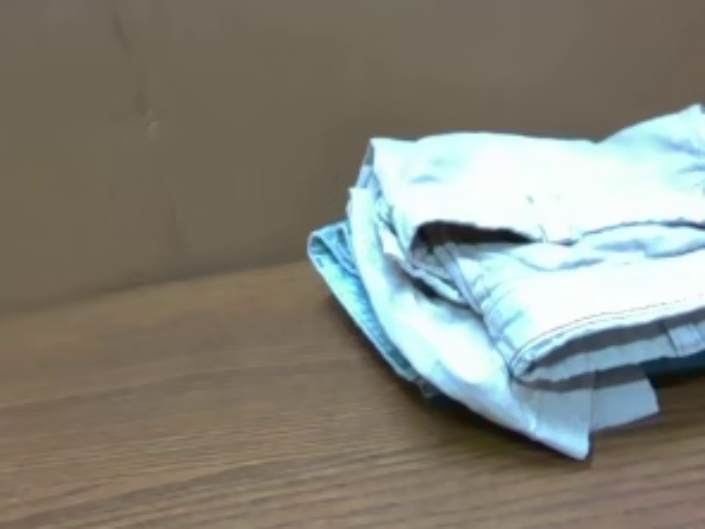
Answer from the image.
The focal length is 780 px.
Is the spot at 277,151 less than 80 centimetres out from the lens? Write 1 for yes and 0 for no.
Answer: 1
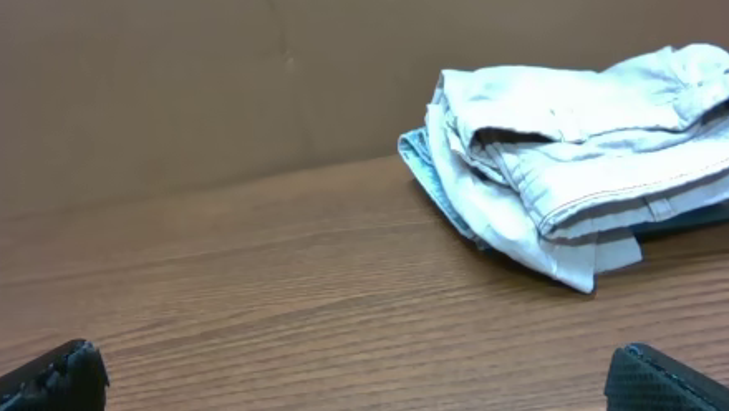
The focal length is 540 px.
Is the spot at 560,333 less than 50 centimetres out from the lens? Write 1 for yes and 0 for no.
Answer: 1
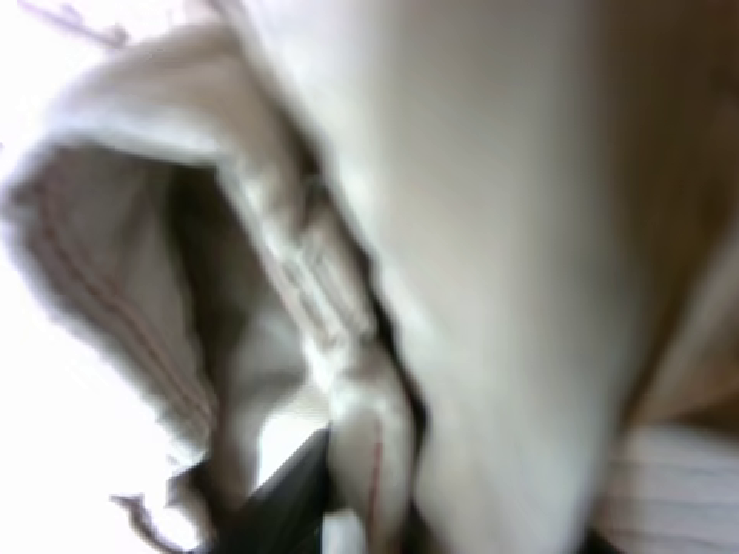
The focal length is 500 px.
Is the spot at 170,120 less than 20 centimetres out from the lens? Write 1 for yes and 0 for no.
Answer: 1
